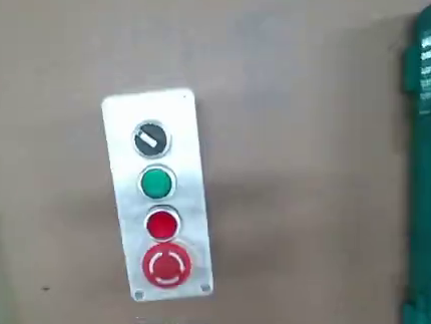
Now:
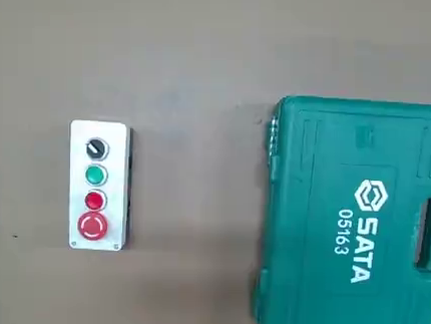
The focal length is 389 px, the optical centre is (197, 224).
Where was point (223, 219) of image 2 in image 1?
[347, 211]
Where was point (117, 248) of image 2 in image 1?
[207, 290]
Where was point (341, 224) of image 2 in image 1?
out of view
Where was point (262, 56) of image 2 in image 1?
out of view
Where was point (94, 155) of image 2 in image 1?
[150, 151]
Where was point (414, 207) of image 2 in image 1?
out of view
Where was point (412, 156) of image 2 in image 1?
out of view
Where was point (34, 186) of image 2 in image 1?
[58, 212]
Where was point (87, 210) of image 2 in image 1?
[154, 241]
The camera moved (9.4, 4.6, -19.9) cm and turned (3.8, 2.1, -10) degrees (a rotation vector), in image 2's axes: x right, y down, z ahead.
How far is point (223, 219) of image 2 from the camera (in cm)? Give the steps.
Match in image 1: (347, 211)
Lens distortion: small
Without the rotation = (347, 211) rotated by (-3.8, -2.1, 10) degrees = (329, 261)
Shift in x = 329 - 223 = 106 px
Pixels from centre = 329 - 197 = 132 px
Depth = (focal length * move right - pixels from centre * move ahead) / shift = (389 * 9.4 - 132 * (-19.9)) / 106 = (3656.6 - (-2626.8)) / 106 = 6283.4 / 106 = 59.3 cm
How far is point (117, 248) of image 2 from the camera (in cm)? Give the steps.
Match in image 1: (207, 290)
Lens distortion: small
Without the rotation = (207, 290) rotated by (-3.8, -2.1, 10) degrees = (179, 316)
Shift in y = 316 - 248 = 68 px
Pixels from centre = 316 - 224 = 92 px
Depth = (focal length * move down - pixels from centre * move ahead) / shift = (389 * 4.6 - 92 * (-19.9)) / 68 = (1789.4 - (-1830.8)) / 68 = 3620.2 / 68 = 53.2 cm
